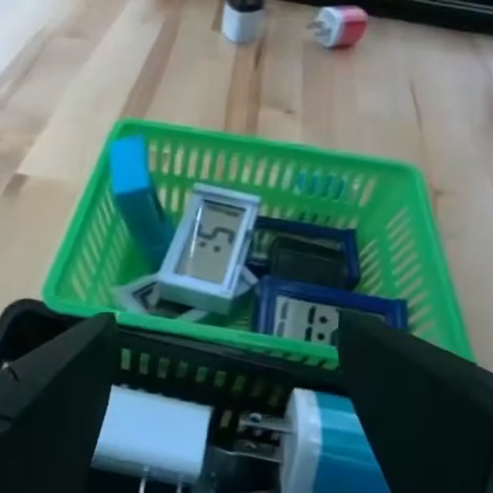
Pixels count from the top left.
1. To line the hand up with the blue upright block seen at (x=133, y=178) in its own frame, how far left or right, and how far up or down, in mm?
left: 33 millimeters, then up: 20 millimeters
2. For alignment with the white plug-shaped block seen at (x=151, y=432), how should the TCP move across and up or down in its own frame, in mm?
left: 23 millimeters, then down: 50 millimeters
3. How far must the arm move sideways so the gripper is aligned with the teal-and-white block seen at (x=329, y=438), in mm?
right: 30 millimeters
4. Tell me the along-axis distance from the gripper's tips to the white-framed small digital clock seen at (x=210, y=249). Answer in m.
0.096 meters
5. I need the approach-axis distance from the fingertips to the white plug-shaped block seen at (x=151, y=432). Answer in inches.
0.8 inches
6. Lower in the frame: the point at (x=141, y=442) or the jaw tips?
the point at (x=141, y=442)
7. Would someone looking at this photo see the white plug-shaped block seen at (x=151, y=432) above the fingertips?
no
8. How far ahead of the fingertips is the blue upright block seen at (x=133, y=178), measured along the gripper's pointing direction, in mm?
87 millimeters
